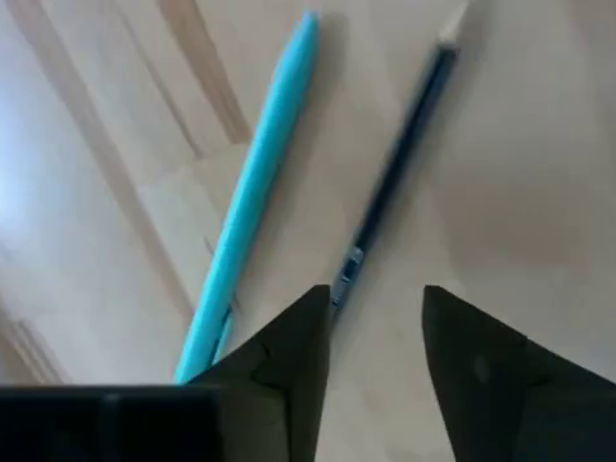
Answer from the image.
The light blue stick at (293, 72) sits 113 mm from the camera.
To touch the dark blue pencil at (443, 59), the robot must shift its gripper 16 mm right, 62 mm up and 26 mm forward.
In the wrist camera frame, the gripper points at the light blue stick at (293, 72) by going up.
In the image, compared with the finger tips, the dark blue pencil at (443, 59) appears higher.
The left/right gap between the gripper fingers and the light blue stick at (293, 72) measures 24 mm left.
